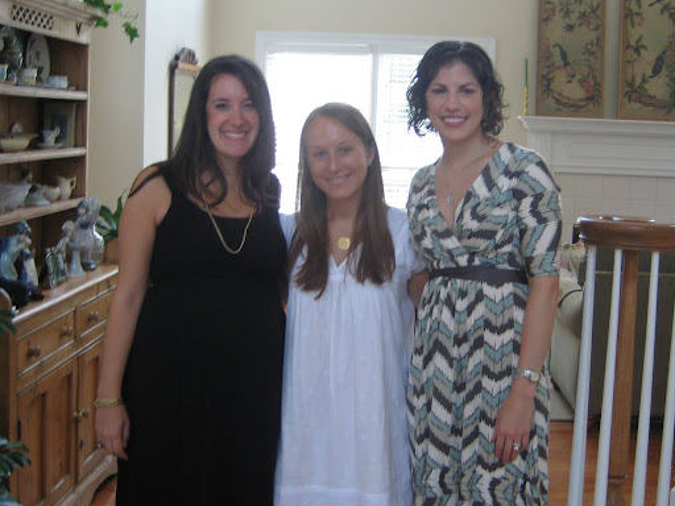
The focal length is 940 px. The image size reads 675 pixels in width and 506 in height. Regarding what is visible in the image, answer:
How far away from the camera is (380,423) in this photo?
2.06m

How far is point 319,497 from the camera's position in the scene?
2091mm

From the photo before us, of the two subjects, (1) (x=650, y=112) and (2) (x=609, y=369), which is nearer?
(2) (x=609, y=369)

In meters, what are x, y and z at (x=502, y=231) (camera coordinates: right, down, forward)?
(0.36, -0.05, 2.01)

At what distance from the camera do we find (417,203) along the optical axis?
213cm

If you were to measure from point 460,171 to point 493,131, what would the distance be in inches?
4.8

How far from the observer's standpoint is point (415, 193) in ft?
7.07

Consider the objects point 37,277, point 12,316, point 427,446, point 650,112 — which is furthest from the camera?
point 650,112

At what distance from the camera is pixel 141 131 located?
5.62 metres

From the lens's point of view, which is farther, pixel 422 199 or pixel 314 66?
pixel 314 66

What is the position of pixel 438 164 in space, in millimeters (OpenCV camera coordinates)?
(234, -207, 2169)

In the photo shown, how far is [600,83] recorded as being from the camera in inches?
291

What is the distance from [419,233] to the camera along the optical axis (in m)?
2.11

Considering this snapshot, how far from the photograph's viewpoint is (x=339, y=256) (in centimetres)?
212

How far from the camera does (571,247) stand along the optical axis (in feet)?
20.1

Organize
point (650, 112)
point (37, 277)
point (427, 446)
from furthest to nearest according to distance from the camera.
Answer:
point (650, 112) → point (37, 277) → point (427, 446)

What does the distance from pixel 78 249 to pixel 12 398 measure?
862mm

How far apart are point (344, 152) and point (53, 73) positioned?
87.9 inches

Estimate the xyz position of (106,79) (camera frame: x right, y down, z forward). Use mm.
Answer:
(-1361, -1022, 5567)

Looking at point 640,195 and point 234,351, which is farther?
point 640,195

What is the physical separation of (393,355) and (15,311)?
130cm

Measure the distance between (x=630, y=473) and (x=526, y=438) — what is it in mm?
2283

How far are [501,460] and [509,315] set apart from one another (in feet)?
1.02
